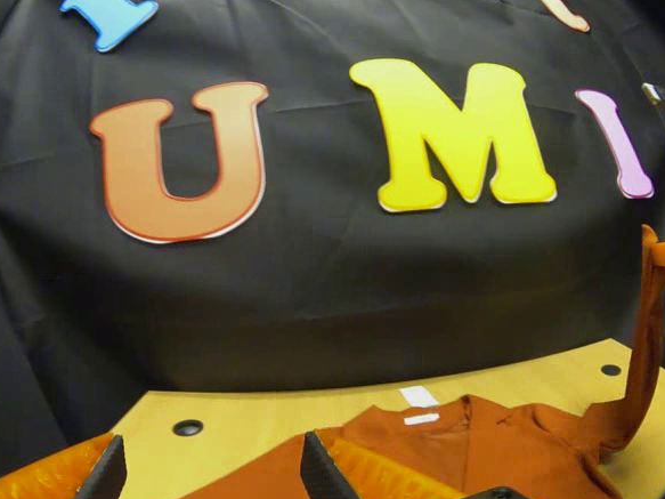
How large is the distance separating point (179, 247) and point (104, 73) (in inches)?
17.06

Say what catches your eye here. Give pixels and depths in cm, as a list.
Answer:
- rust-orange garment [495, 453]: 36.1 cm

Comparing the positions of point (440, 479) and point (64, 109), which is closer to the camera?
point (440, 479)

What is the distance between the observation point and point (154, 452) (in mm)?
413

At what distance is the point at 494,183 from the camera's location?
57.4 cm

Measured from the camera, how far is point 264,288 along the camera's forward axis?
563mm

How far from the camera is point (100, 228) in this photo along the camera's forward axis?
0.532 metres

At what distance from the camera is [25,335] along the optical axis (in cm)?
50.3

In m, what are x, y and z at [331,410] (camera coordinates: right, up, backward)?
(0.013, -0.296, -0.551)

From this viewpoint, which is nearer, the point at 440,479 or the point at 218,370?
the point at 440,479

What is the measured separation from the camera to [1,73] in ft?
1.510

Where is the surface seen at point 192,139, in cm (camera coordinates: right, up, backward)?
(-21.9, 21.3, -55.1)

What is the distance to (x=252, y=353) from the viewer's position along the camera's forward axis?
0.598 meters

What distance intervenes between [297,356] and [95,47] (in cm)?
80.4

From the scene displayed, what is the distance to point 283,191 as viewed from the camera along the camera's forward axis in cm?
55.9

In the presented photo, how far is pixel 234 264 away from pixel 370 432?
1.155 feet

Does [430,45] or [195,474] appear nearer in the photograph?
[195,474]

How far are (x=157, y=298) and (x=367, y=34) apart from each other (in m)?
0.663
